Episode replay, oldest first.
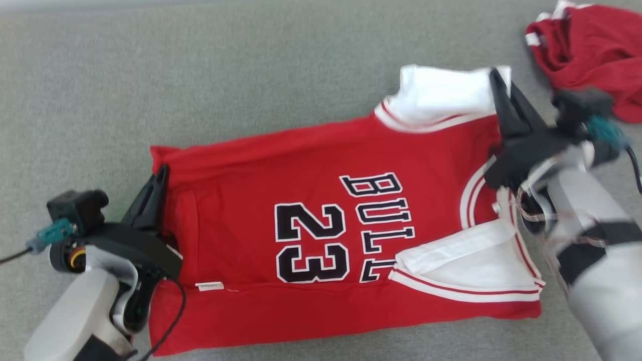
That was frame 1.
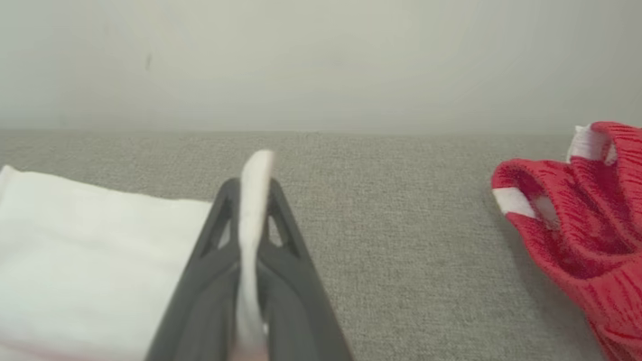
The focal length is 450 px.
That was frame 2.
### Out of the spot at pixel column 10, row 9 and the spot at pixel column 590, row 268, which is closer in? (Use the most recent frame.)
the spot at pixel column 590, row 268

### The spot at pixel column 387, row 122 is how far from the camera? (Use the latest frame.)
46.4cm

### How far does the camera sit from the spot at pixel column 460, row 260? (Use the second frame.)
21.4cm

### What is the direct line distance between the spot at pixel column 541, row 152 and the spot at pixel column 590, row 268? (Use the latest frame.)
13.3cm

